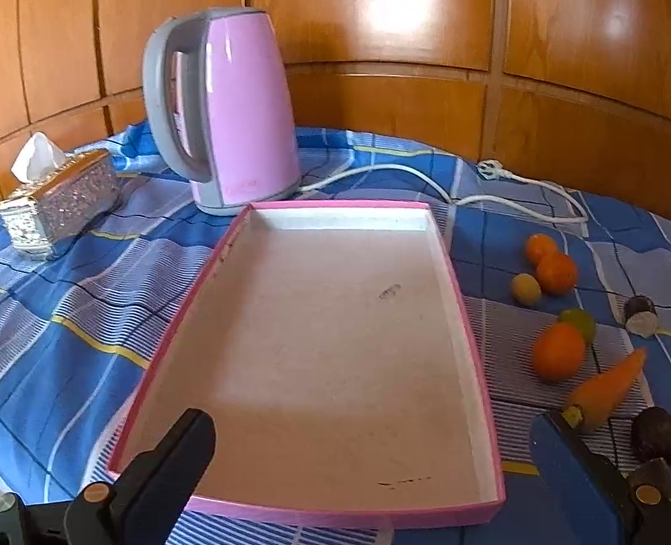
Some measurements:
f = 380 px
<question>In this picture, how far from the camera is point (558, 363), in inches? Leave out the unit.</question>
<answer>8</answer>
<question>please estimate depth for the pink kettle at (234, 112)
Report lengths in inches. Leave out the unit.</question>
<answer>15</answer>
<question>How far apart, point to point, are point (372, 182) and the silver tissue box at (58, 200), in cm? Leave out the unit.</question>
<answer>43</answer>
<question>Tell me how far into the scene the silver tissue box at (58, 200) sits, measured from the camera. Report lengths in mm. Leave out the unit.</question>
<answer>397</answer>
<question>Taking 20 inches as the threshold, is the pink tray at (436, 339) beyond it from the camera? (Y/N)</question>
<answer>N</answer>
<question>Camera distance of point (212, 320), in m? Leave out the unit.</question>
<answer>0.27</answer>
